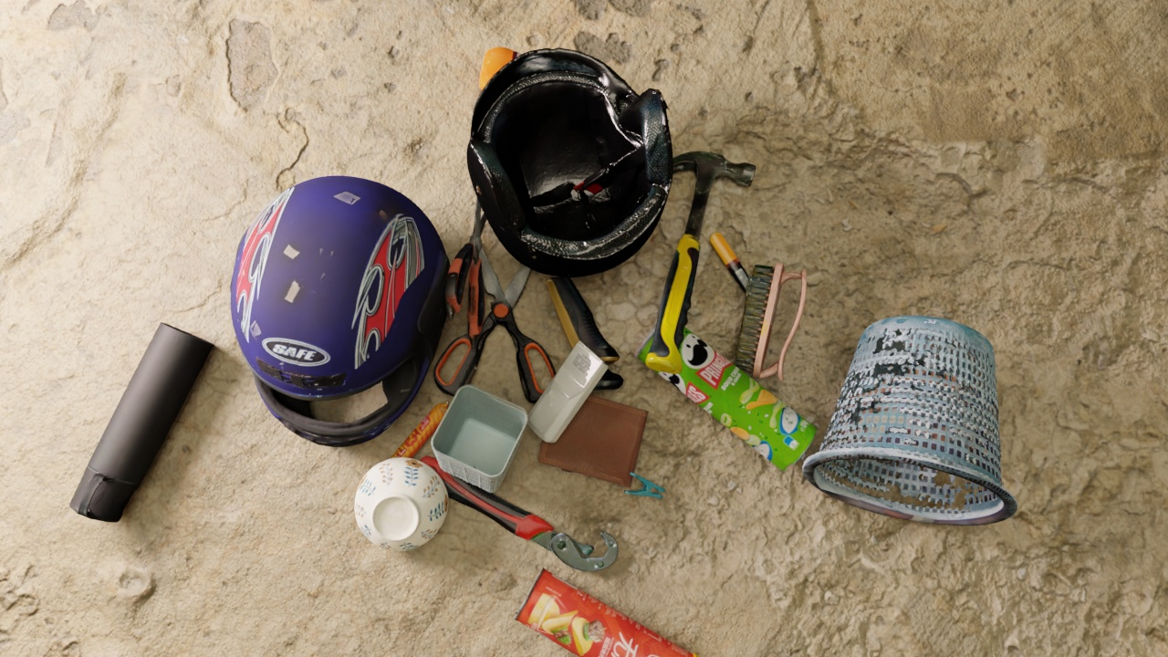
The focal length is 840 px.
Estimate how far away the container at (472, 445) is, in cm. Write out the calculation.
Opposite edges: (495, 395), (457, 478)
Real span across the line of sight ~ 10.9 cm
Span in the image = sqrt((495 - 457)**2 + (478 - 395)**2) = 91 px
Distance from the camera = focal length * real span / span in the image = 840 * 10.9 / 91 = 100.6 cm
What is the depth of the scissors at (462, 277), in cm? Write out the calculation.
Opposite edges: (477, 202), (468, 333)
Real span across the line of sight ~ 16.2 cm
Span in the image = sqrt((477 - 468)**2 + (333 - 202)**2) = 131 px
Distance from the camera = focal length * real span / span in the image = 840 * 16.2 / 131 = 103.9 cm
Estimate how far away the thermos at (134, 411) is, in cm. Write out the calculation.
Opposite edges: (188, 333), (91, 519)
Real span across the line of sight ~ 25.6 cm
Span in the image = sqrt((188 - 91)**2 + (519 - 333)**2) = 210 px
Distance from the camera = focal length * real span / span in the image = 840 * 25.6 / 210 = 102.4 cm
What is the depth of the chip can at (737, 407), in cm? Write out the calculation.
Opposite edges: (680, 345), (810, 444)
Real span across the line of sight ~ 20.3 cm
Span in the image = sqrt((810 - 680)**2 + (444 - 345)**2) = 163 px
Distance from the camera = focal length * real span / span in the image = 840 * 20.3 / 163 = 104.6 cm
